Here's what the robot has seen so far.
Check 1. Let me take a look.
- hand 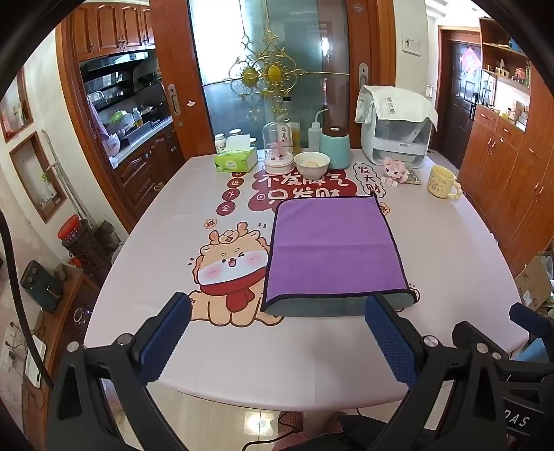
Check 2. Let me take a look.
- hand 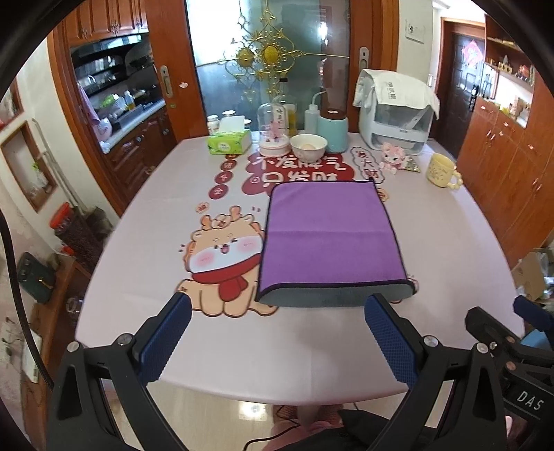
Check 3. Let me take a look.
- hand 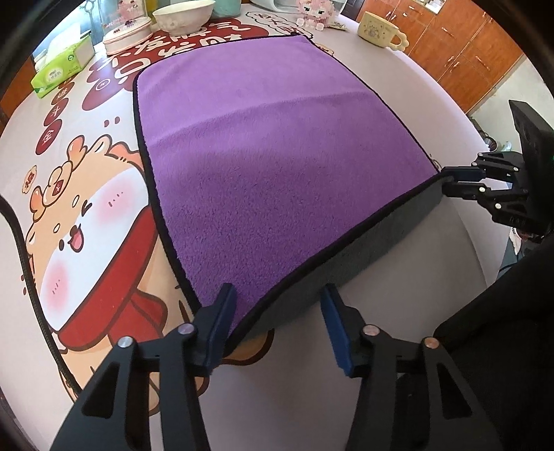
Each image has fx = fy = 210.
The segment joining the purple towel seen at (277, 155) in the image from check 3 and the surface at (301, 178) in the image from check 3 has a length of 2.7 centimeters.
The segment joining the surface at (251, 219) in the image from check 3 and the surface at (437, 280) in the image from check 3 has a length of 18.3 centimeters.
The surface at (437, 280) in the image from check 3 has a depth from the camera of 16.1 centimeters.
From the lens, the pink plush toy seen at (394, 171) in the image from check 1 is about 58.0 centimeters away.
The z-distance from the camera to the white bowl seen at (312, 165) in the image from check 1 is 65.5 centimeters.
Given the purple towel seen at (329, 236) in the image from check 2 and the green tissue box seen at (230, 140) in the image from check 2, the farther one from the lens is the green tissue box.
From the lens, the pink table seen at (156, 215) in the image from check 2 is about 52.2 centimeters away.
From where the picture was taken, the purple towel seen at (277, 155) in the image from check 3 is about 16.1 centimeters away.
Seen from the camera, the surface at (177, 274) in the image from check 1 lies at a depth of 44.7 centimeters.
